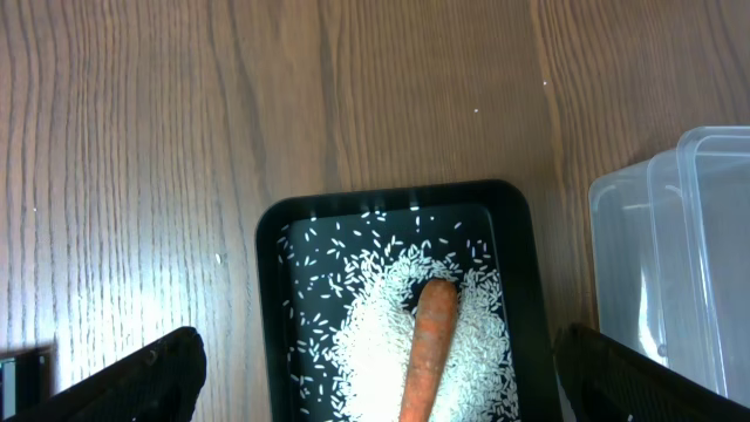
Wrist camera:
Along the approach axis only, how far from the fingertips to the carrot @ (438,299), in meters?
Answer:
approx. 0.140 m
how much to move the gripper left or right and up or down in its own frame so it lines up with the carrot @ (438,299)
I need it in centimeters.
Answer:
4.3 cm right, 9.9 cm down
